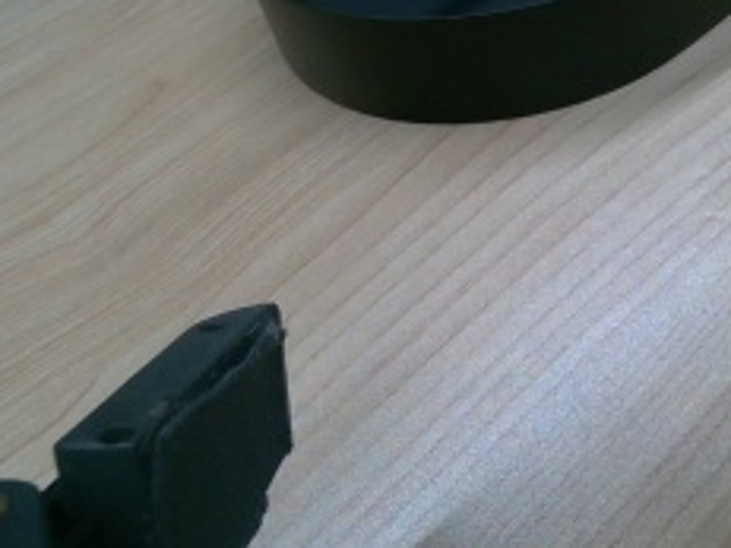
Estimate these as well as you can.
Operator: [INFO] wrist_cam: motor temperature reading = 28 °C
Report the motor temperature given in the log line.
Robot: 28 °C
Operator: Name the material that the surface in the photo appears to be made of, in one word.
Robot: Wood
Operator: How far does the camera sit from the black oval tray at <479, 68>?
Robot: The camera is 0.170 m from the black oval tray at <479, 68>.
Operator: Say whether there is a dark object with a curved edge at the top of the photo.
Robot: Yes, a dark object with a curved edge is at the top.
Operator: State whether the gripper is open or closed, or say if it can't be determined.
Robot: Can't tell; only one finger is clearly visible.
